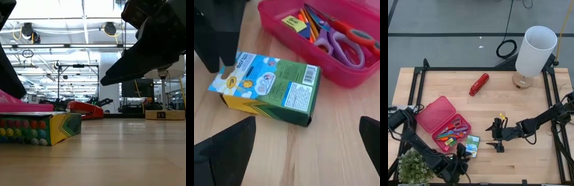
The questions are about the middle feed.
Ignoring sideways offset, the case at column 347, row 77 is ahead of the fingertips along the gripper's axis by 9.9 cm.
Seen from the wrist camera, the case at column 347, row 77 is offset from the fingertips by 5.7 cm right.
